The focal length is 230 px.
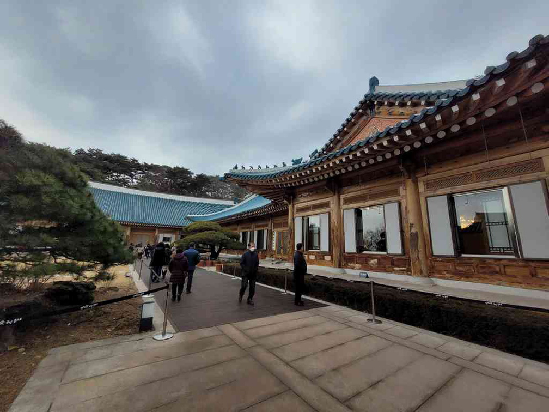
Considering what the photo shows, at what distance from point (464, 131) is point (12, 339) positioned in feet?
31.0

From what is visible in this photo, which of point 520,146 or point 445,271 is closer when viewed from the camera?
point 520,146

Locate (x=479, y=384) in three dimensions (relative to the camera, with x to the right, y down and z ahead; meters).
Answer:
(2.29, 2.00, 2.55)

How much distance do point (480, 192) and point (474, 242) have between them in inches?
47.1

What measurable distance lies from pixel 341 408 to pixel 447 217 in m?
5.28

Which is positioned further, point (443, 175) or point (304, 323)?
point (443, 175)

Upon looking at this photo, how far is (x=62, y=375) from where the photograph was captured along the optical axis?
2613 millimetres

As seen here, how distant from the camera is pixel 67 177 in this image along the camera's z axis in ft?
13.6

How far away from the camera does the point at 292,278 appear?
7547mm

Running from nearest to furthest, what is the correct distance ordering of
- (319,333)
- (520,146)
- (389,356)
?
(389,356) < (319,333) < (520,146)

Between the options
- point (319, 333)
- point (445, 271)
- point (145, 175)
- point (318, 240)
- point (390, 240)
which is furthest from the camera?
point (145, 175)

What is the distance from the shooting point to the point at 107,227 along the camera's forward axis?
4.57 m

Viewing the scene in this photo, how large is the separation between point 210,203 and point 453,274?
3761 cm

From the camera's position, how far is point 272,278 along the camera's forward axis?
8336 millimetres

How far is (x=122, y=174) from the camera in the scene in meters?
43.2

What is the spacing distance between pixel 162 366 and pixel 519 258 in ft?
21.7

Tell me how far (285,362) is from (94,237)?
3.96 meters

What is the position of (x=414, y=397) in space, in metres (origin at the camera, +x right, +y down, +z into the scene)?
(1.44, 1.96, 2.34)

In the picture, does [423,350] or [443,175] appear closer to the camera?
[423,350]

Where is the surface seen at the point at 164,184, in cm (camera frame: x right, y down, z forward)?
(-2250, -439, 4638)

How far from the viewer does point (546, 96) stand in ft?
13.5

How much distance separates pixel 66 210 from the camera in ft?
12.4

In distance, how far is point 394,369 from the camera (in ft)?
9.35
